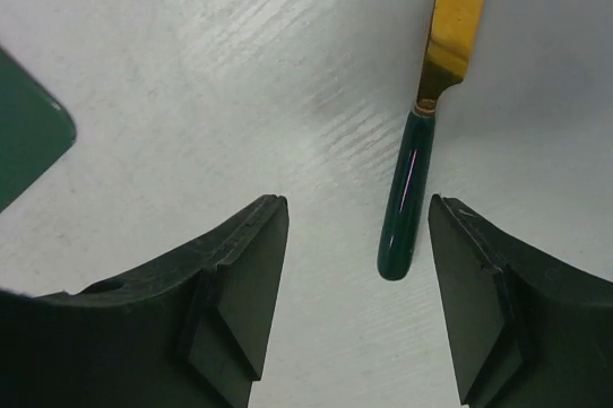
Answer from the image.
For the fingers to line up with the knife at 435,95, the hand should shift 3.0 centimetres to the right.
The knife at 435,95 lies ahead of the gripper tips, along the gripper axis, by 3.2 centimetres.
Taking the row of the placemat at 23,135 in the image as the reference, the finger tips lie below it.
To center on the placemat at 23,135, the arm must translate left.
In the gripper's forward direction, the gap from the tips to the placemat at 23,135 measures 5.0 centimetres.
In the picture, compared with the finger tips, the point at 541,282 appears lower.
